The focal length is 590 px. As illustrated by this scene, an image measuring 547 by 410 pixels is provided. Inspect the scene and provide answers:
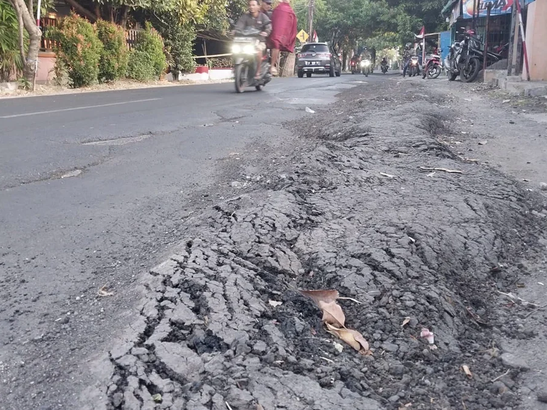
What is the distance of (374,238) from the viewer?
9.51 ft

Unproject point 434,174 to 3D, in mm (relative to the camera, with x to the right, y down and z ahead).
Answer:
(1152, -217, 4190)

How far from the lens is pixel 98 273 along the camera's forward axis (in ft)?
8.83

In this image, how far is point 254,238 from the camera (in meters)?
2.87

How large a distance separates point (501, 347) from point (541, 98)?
30.9ft

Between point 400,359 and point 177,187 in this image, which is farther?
point 177,187

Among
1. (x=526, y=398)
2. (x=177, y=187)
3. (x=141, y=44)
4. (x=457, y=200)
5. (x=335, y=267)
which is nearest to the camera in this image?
(x=526, y=398)

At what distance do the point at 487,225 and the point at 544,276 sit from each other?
495 mm

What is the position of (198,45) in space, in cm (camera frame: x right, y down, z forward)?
(-418, -886, 3266)

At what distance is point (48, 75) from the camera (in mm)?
19492

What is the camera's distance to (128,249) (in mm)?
2979

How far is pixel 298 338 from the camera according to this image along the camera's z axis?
207cm

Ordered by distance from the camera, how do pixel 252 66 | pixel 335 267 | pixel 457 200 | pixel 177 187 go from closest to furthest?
pixel 335 267
pixel 457 200
pixel 177 187
pixel 252 66

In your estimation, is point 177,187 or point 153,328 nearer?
point 153,328

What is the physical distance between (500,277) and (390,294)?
762 millimetres

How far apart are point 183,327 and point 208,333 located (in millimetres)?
101

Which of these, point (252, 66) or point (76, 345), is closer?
point (76, 345)

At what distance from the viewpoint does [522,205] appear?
3811 millimetres

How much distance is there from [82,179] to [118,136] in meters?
2.01

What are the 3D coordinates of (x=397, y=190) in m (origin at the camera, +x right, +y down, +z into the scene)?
(0.80, -0.09, 3.80)

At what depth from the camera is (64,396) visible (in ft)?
5.74

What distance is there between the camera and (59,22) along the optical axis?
54.1 ft

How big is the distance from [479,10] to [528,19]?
7.42 meters
